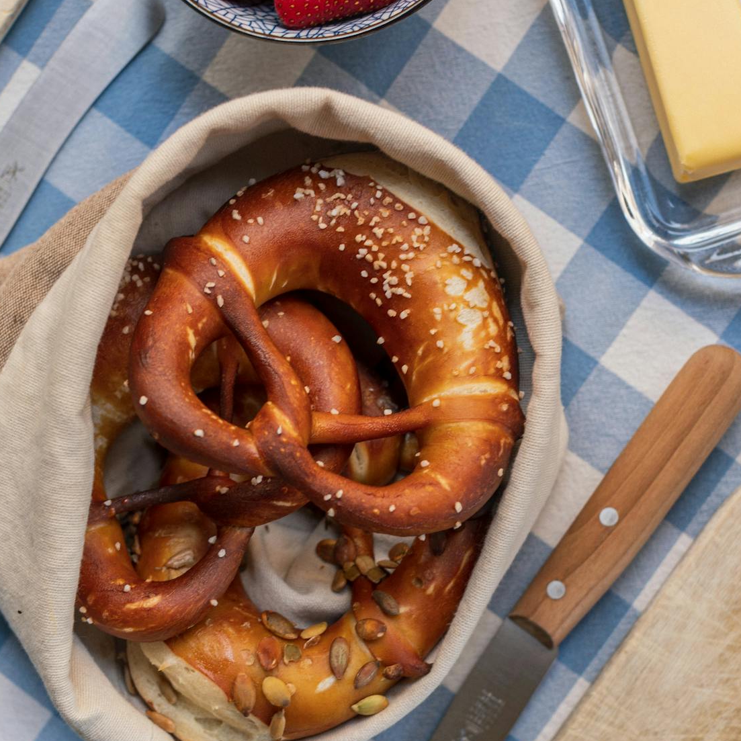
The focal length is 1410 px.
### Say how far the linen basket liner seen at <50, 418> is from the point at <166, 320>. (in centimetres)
4.4 cm

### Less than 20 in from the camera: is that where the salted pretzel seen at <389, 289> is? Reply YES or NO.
YES

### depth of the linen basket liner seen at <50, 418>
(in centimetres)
40.6 cm

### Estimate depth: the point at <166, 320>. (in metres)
0.404 m

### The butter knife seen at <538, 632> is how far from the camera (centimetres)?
46.4 cm

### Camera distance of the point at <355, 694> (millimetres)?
433 mm

